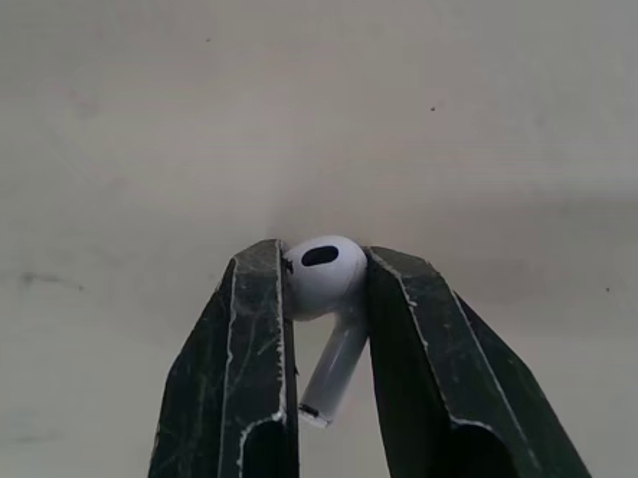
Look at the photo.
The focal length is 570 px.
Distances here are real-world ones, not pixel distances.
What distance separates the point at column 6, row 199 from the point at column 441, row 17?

Roughly 8.2 centimeters

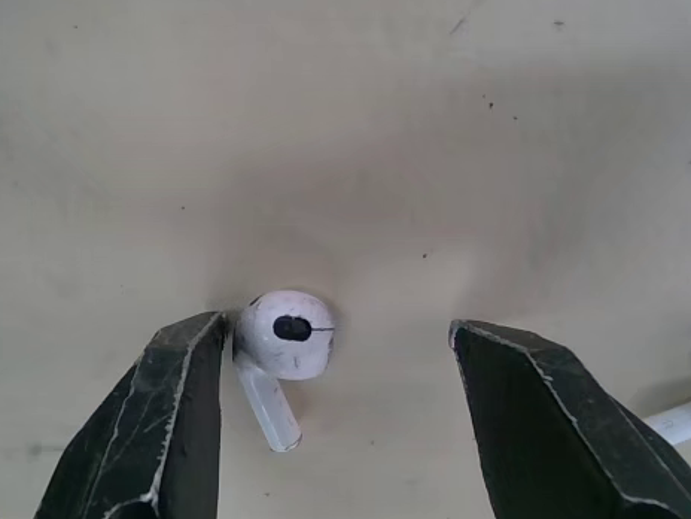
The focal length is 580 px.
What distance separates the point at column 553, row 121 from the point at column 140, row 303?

Roughly 7.5 centimeters

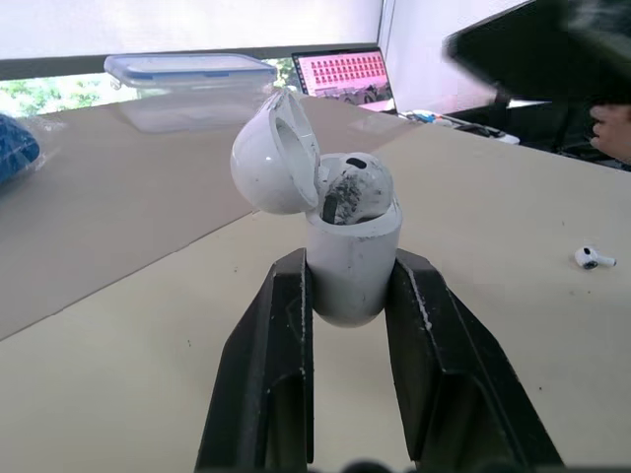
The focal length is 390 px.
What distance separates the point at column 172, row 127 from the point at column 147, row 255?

Roughly 27.1 centimeters

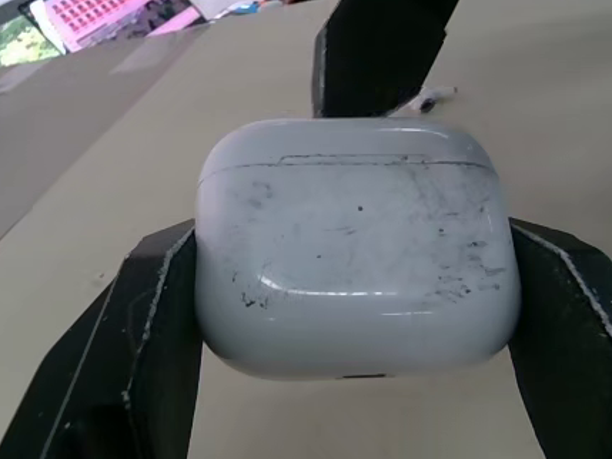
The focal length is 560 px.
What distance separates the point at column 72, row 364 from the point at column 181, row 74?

Roughly 46.4 centimeters

